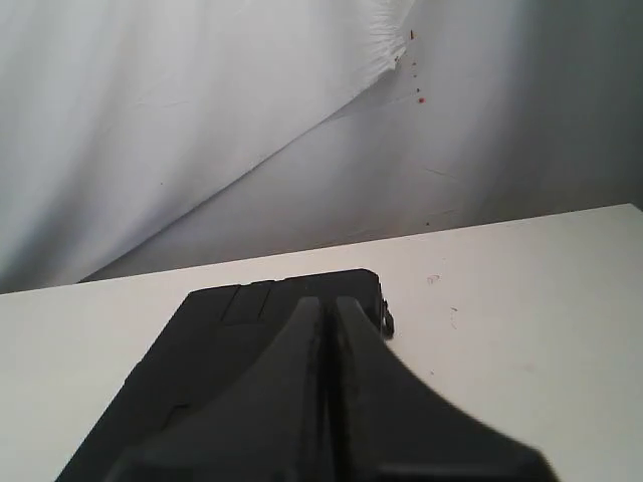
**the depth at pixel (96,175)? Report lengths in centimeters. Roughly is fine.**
About 100 cm

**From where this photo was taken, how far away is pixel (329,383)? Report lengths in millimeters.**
About 105 mm

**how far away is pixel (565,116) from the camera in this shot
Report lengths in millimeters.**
About 902 mm

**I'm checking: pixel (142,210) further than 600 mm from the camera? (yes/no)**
Yes

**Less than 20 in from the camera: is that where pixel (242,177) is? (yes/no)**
No

